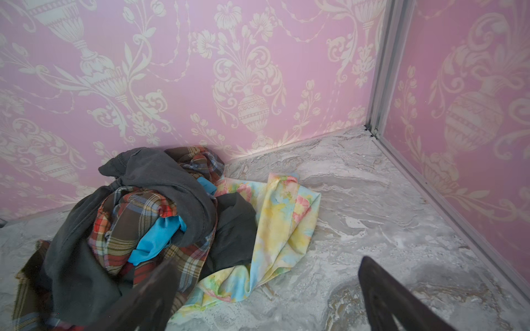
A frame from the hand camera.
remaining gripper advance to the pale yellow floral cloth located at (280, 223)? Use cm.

18.3 centimeters

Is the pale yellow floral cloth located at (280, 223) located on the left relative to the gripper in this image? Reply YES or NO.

NO

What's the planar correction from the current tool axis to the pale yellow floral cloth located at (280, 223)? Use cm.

2.9 centimeters right, 14.9 centimeters down

